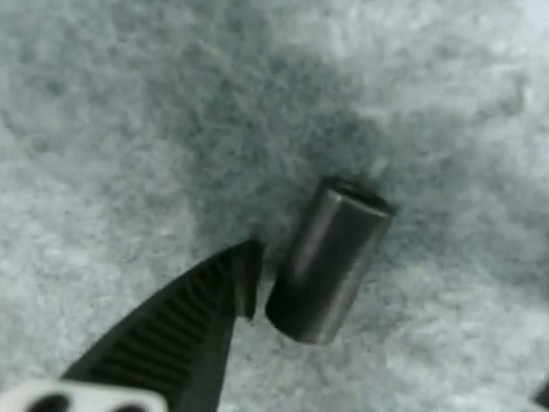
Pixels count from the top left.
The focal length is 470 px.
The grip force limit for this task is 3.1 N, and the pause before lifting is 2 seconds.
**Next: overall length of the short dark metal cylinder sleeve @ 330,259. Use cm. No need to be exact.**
Around 4 centimeters long.

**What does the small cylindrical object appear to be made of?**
Dark metal, seemingly

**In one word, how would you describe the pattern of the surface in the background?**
Mottled

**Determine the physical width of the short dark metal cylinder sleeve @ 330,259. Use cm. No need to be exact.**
Around 2 centimeters across.

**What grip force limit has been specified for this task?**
The specified grip force limit is 3.1 N.

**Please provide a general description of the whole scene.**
A short, dark cylindrical object lies on a mottled grey surface, with soft shadows around it. A black, ribbed gripper finger reaches in from the lower left, its tip close to the object. The image is somewhat blurry.

